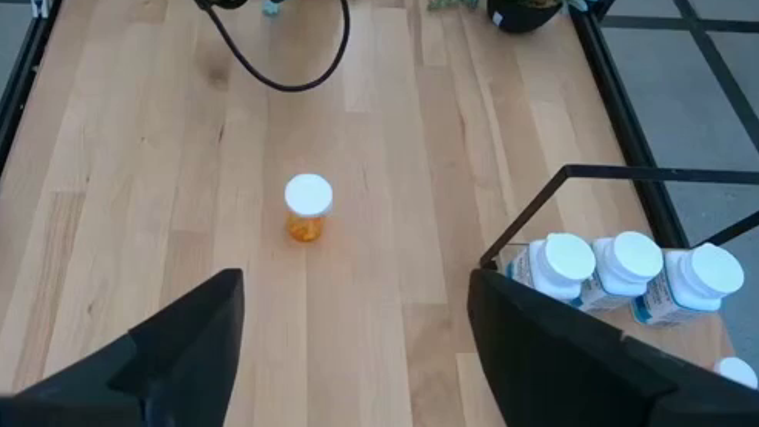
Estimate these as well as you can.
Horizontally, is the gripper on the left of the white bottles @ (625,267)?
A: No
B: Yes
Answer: B: Yes
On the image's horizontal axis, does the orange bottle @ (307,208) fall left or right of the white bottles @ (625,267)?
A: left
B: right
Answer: A: left
